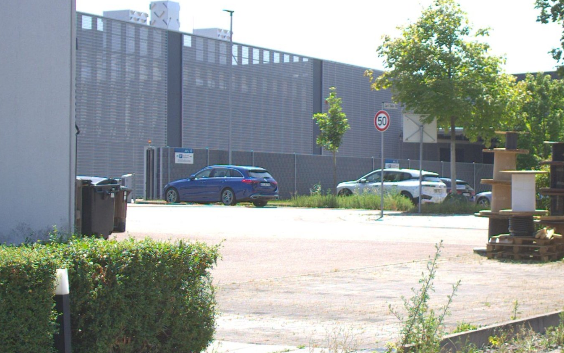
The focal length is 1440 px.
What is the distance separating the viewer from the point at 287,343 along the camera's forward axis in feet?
37.6

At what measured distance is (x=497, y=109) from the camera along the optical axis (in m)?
44.9

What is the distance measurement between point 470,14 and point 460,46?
1.08m

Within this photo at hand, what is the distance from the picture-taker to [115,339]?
8.96 metres

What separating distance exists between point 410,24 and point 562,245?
927 inches

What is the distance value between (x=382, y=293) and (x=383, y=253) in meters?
7.94

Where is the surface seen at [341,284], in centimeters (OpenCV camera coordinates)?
(75, 134, 1803)

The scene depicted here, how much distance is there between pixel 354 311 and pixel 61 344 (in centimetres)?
644

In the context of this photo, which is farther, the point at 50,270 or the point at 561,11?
the point at 561,11

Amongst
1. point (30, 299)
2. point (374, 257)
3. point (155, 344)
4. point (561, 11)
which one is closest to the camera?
point (30, 299)

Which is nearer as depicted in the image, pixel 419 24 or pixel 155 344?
pixel 155 344

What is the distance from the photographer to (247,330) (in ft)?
41.0

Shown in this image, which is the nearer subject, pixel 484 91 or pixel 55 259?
pixel 55 259

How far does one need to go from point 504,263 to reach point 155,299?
14081mm

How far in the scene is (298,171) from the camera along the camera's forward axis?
6045cm

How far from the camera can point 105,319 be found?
888cm

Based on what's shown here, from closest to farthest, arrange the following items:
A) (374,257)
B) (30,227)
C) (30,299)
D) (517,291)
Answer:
(30,299), (30,227), (517,291), (374,257)

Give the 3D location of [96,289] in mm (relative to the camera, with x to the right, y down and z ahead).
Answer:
(-1141, 691, 8839)

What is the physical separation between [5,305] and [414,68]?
37.5m

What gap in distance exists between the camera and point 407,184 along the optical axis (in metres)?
58.5

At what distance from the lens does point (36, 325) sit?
8.25 m

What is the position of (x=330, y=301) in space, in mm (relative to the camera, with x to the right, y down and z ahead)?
(529, 1349, 15655)

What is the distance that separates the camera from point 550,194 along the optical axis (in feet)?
85.0
